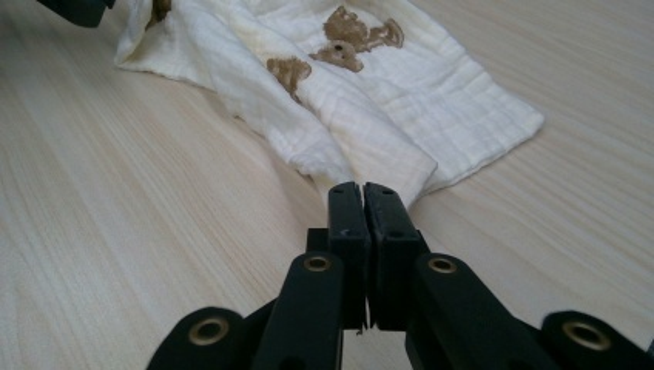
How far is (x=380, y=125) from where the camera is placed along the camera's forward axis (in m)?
0.179

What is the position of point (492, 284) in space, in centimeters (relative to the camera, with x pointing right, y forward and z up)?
(7.7, 15.4, -4.6)

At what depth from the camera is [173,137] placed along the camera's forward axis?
0.202 metres

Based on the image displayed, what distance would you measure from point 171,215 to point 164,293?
4.1 centimetres

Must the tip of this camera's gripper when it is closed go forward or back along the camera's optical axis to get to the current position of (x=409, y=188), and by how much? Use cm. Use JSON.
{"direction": "forward", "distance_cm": 5.1}

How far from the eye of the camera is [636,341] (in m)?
0.142

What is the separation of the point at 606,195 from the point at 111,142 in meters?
0.284

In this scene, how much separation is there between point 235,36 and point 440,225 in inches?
6.85

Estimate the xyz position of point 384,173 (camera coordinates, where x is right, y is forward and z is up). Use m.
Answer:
(0.029, 0.168, 0.006)

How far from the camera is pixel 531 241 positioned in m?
0.166

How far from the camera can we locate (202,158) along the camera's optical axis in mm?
194

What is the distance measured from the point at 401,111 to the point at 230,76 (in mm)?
108

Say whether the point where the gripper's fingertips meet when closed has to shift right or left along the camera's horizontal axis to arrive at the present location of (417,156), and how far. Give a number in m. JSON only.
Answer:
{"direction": "right", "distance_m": 0.036}

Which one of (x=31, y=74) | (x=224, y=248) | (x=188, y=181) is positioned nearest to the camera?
(x=224, y=248)

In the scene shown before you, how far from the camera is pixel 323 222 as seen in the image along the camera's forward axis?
0.564 ft

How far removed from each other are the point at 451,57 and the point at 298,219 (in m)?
0.166

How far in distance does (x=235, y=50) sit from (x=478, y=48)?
0.579 feet

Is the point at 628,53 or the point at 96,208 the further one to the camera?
the point at 628,53

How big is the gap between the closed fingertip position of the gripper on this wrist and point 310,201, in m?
0.069

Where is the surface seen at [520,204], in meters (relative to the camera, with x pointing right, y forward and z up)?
(0.103, 0.178, -0.010)

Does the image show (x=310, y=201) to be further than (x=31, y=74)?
No

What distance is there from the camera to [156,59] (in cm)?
23.6

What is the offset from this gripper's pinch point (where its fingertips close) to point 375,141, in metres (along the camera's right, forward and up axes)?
(0.016, 0.061, 0.029)

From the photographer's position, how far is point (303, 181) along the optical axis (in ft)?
0.610

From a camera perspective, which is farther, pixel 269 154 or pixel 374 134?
pixel 269 154

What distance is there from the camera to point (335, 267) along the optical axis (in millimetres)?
69

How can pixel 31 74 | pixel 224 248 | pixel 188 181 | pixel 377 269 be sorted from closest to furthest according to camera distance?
pixel 377 269
pixel 224 248
pixel 188 181
pixel 31 74
